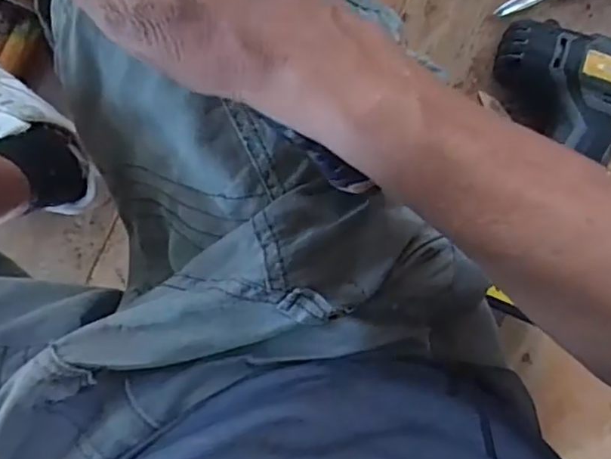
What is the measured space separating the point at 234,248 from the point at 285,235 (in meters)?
0.03

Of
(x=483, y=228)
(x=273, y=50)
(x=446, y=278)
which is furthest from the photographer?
(x=446, y=278)

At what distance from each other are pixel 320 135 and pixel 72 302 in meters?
0.24

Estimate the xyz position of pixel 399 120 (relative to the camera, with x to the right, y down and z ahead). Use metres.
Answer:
(0.033, -0.038, 0.204)

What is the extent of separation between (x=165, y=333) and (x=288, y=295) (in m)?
0.07

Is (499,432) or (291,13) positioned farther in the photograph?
(499,432)

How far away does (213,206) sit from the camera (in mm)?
320

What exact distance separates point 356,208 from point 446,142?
105 millimetres

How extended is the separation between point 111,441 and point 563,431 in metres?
0.38

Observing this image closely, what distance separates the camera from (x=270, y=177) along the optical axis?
307 mm

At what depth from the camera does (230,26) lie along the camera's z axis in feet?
0.64

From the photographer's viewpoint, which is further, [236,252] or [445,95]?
[236,252]

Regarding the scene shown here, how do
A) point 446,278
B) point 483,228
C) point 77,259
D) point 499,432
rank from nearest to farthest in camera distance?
point 483,228 → point 499,432 → point 446,278 → point 77,259

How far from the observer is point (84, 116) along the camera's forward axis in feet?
1.17

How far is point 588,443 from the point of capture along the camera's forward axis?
20.09 inches

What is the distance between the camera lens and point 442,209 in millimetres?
219

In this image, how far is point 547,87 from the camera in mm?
394

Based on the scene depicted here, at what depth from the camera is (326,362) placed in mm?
312

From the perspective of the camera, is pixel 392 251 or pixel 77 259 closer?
pixel 392 251

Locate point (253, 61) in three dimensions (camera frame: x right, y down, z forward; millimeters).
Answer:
(-17, -56, 200)

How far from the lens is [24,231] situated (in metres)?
0.73

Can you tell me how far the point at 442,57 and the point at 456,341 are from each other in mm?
212

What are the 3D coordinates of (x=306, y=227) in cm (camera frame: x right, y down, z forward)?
(0.1, -0.1, 30.2)
